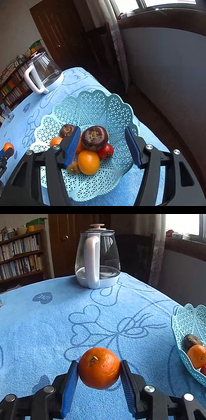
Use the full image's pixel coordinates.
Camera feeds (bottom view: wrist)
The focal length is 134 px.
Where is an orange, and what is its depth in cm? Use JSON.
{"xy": [99, 367], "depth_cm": 10.6}
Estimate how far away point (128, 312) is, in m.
0.30
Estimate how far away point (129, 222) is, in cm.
94.8
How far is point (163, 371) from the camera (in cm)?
18.3
